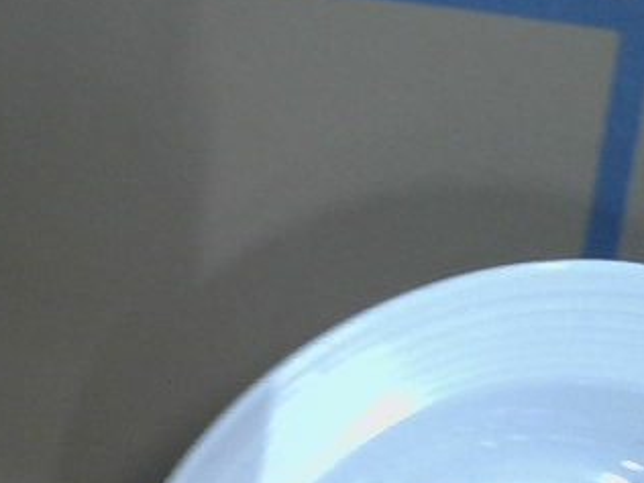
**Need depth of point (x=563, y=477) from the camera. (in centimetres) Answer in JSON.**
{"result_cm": 25.6}

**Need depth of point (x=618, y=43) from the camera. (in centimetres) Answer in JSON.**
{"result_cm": 25.8}

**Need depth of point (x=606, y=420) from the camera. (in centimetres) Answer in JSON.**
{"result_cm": 25.0}

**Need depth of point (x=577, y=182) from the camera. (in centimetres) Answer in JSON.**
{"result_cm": 25.9}

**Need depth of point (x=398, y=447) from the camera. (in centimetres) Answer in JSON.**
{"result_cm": 24.2}

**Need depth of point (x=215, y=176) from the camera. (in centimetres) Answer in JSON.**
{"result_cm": 24.2}

